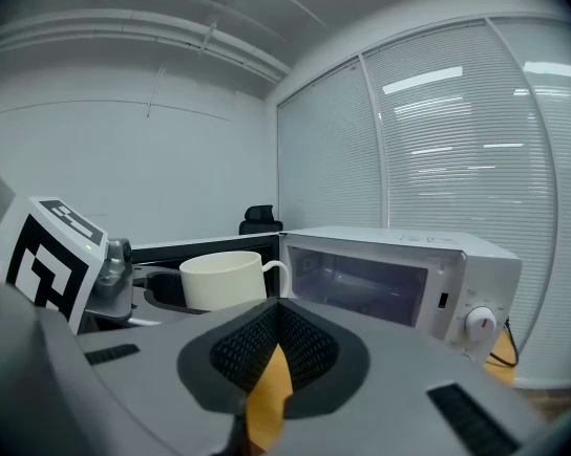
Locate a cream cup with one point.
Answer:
[221,280]

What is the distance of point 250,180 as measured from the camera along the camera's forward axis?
180.4cm

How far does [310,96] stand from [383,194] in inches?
47.78

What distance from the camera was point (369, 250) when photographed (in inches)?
9.51

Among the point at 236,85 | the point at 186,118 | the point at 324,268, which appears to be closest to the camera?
the point at 324,268

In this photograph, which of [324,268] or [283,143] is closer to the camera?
[324,268]

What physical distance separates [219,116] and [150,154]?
0.87 m

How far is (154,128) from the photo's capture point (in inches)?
43.43

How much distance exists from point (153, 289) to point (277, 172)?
1.78 m

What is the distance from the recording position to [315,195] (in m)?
1.41

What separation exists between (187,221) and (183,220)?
0.139ft

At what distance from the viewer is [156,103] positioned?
1060 millimetres

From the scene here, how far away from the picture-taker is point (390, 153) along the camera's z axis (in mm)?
887

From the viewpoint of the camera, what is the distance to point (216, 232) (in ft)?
5.24

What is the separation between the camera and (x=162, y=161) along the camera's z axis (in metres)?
1.20

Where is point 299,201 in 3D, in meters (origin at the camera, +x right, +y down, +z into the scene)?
(0.141, -0.260, 1.551)

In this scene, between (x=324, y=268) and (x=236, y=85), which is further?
(x=236, y=85)

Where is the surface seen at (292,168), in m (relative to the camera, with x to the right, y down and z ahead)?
(0.074, -0.624, 1.593)

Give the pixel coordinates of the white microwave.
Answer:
(403, 276)
